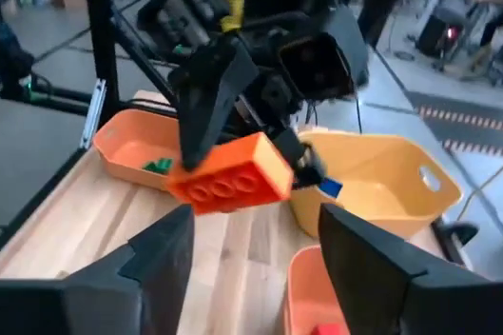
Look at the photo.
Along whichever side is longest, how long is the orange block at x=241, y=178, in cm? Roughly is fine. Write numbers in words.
Six centimetres.
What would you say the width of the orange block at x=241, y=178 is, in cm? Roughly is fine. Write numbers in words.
Three centimetres.
